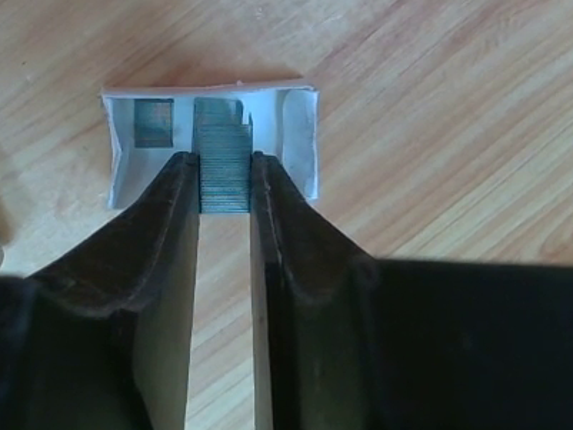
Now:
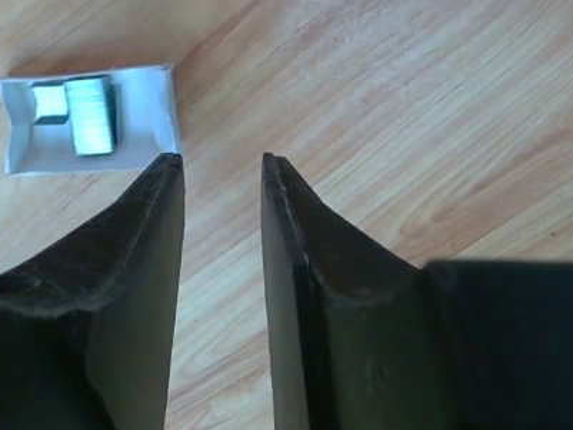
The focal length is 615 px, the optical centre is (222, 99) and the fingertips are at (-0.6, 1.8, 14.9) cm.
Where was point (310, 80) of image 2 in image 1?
[457, 89]
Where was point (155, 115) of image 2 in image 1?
[292, 137]
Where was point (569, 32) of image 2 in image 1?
out of view
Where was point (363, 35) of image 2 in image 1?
[519, 36]
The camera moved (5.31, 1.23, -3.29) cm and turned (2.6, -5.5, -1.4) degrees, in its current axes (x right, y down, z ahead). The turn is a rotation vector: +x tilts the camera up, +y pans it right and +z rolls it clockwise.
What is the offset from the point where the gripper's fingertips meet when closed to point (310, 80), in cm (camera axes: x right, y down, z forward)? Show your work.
In image 1: (457, 89)
Lens distortion: small
Corrected for the turn = (457, 89) rotated by (-2.6, 5.5, 1.4) degrees = (527, 124)
Parallax in x = 527 - 310 = 217 px
Pixels from centre = 527 - 222 = 305 px
Depth = (focal length * move right - pixels from centre * move ahead) / parallax = (615 * 5.31 - 305 * (-3.29)) / 217 = (3265.65 - (-1003.45)) / 217 = 4269.1 / 217 = 19.7 cm
Right of the camera = (x - centre x) * depth / focal length = (310 - 222) * 19.7 / 615 = 2.8 cm
Down from the camera = (y - centre y) * depth / focal length = (80 - 99) * 19.7 / 615 = -0.6 cm
Offset = (right, down, depth) - fingertips = (2.8, -0.6, 19.7) - (-0.6, 1.8, 14.9) = (3.4, -2.4, 4.8) cm
Is that point where the fingertips would close? no
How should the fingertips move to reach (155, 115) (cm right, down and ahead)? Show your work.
In image 1: (292, 137)
Lens distortion: small
Corrected for the turn = (292, 137) rotated by (-2.6, 5.5, 1.4) degrees = (352, 168)
Parallax in x = 352 - 155 = 197 px
Pixels from centre = 352 - 222 = 130 px
Depth = (focal length * move right - pixels from centre * move ahead) / parallax = (615 * 5.31 - 130 * (-3.29)) / 197 = (3265.65 - (-427.7)) / 197 = 3693.35 / 197 = 18.7 cm
Right of the camera = (x - centre x) * depth / focal length = (155 - 222) * 18.7 / 615 = -2.0 cm
Down from the camera = (y - centre y) * depth / focal length = (115 - 99) * 18.7 / 615 = 0.5 cm
Offset = (right, down, depth) - fingertips = (-2.0, 0.5, 18.7) - (-0.6, 1.8, 14.9) = (-1.4, -1.3, 3.8) cm
Is that point where the fingertips would close? no
